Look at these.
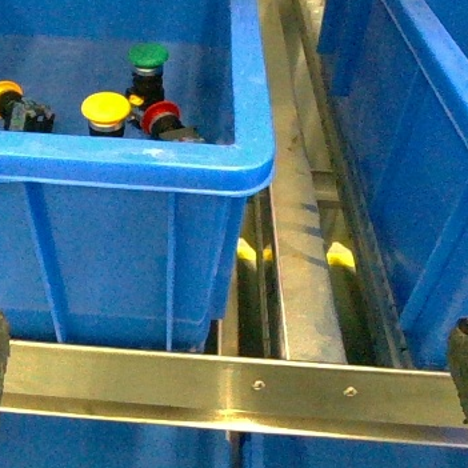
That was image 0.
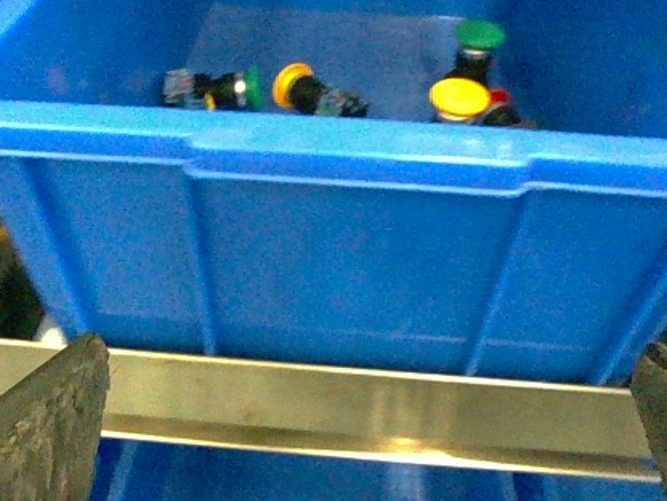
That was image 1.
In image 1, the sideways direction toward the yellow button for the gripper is right.
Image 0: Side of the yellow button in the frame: left.
